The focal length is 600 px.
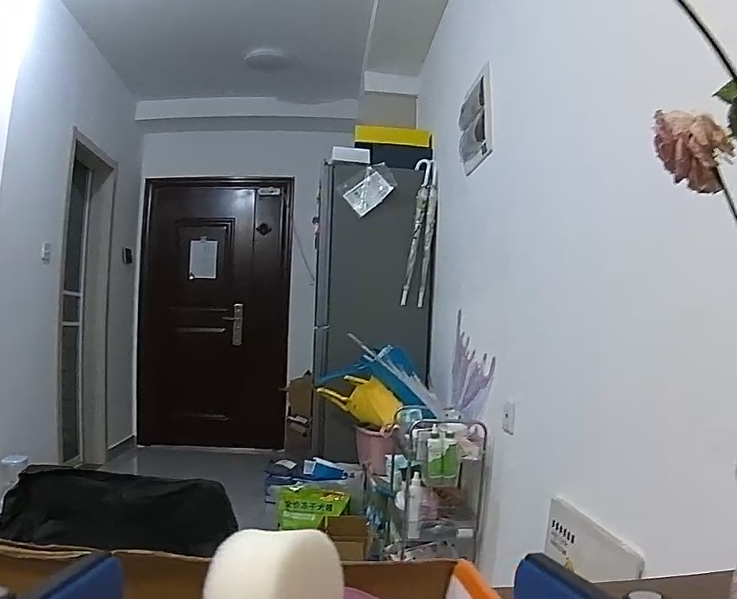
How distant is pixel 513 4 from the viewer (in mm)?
1775

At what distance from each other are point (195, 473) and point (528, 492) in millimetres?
2931

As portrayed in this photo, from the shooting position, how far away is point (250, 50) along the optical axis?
367.4cm

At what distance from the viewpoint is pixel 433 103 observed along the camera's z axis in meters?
3.144

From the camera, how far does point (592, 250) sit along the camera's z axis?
1263mm

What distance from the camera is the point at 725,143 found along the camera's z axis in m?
0.393

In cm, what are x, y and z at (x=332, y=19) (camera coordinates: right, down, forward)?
(-17.6, -166.6, 328.2)

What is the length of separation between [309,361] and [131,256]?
1.619 meters

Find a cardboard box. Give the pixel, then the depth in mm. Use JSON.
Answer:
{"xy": [174, 581], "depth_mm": 272}

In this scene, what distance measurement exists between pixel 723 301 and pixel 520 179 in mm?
1025

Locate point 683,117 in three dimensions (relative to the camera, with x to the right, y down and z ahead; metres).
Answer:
(0.240, -0.149, 0.407)

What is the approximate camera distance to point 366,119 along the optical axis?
3.786 m

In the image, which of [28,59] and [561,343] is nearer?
[561,343]

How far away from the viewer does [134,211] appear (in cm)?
445.7

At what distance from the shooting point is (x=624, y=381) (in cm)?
107.8

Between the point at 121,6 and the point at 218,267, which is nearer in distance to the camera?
the point at 121,6

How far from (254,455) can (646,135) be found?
3995mm

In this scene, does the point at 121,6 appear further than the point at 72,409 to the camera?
No
